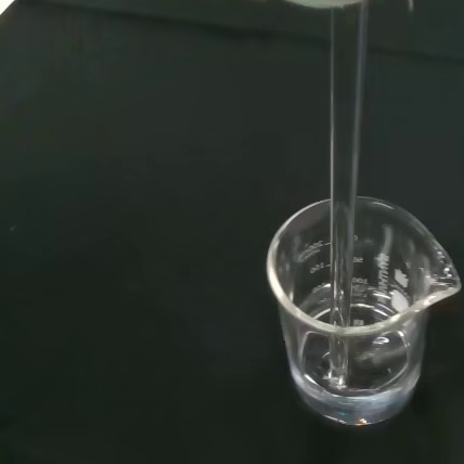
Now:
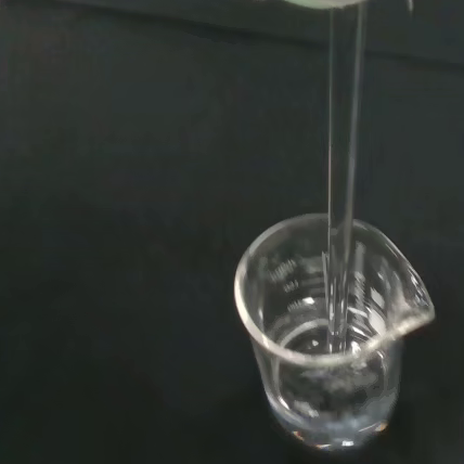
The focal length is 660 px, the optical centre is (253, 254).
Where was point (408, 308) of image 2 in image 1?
[433, 282]
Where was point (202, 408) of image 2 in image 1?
[227, 388]
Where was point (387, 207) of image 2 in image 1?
[402, 198]
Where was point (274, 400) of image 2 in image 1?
[299, 376]
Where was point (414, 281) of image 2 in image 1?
[441, 256]
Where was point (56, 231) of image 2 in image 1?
[79, 222]
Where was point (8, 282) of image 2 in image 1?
[32, 271]
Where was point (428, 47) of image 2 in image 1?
[438, 46]
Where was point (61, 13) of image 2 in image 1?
[77, 16]
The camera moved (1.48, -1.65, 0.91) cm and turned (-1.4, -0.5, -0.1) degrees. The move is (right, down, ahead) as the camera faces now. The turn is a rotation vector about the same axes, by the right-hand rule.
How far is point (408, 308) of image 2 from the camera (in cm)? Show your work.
In image 1: (433, 282)
Lens distortion: small
With the camera's turn undone = (433, 282) rotated by (1.4, 0.5, 0.1) degrees = (439, 266)
Disparity in y = 266 − 308 = -42 px
Pixels from centre = 266 − 254 = 12 px
Depth = (focal length × move down − pixels from centre × move ahead) ÷ disparity = (660 × (-1.65) − 12 × 0.91) ÷ (-42) = (-1089 − 10.92) ÷ (-42) = -1099.92 ÷ (-42) = 26.2 cm
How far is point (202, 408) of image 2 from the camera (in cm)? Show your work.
In image 1: (227, 388)
Lens distortion: small
With the camera's turn undone = (227, 388) rotated by (1.4, 0.5, 0.1) degrees = (233, 371)
Disparity in y = 371 − 408 = -37 px
Pixels from centre = 371 − 254 = 117 px
Depth = (focal length × move down − pixels from centre × move ahead) ÷ disparity = (660 × (-1.65) − 117 × 0.91) ÷ (-37) = (-1089 − 106.47) ÷ (-37) = -1195.47 ÷ (-37) = 32.3 cm
